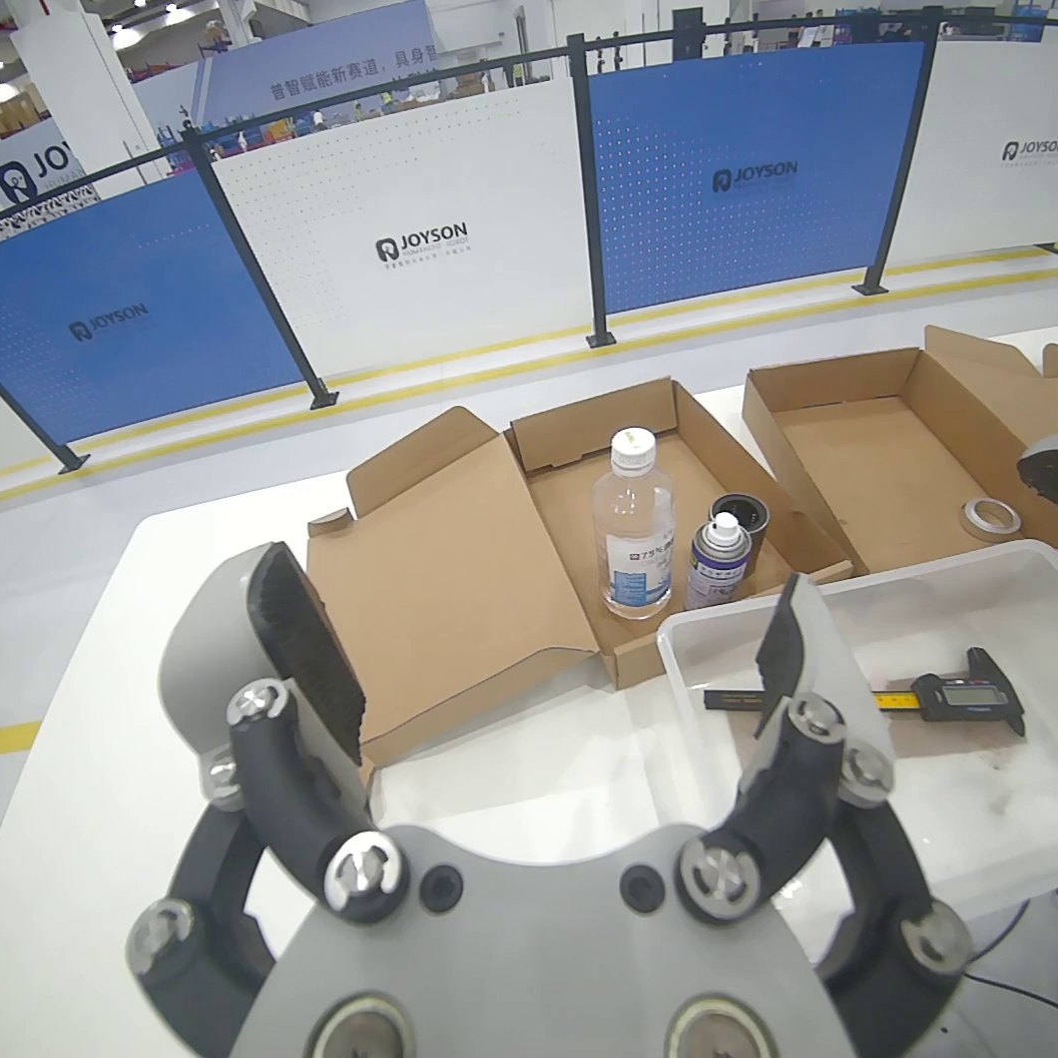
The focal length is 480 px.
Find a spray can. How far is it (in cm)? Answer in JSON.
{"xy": [722, 545], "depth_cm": 36.3}
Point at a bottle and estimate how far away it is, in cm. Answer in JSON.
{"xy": [633, 505], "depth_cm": 35.1}
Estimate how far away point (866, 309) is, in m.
2.266
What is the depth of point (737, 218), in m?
2.161
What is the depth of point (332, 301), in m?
2.188
